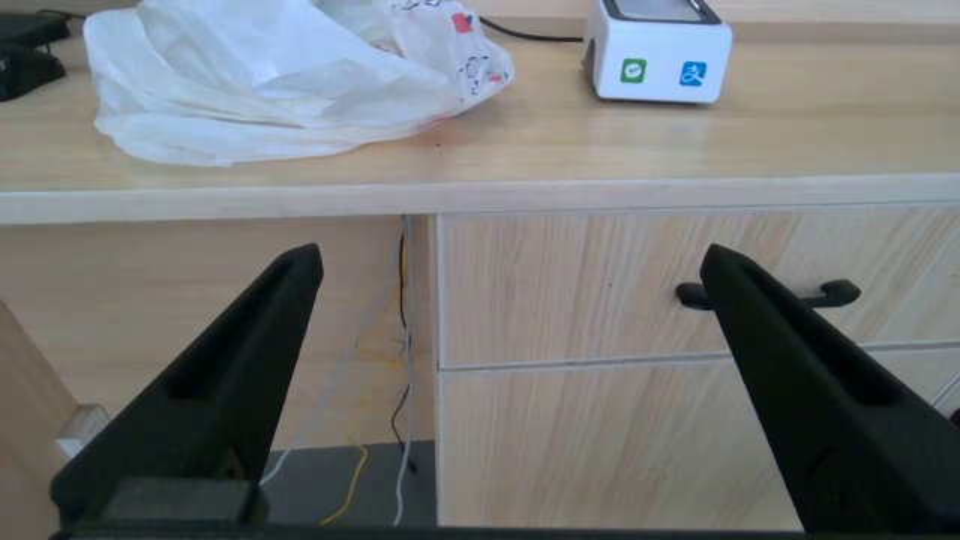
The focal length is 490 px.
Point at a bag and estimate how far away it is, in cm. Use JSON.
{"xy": [285, 75], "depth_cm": 29.6}
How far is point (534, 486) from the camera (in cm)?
51.2
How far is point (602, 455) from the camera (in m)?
0.491
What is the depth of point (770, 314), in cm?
9.9
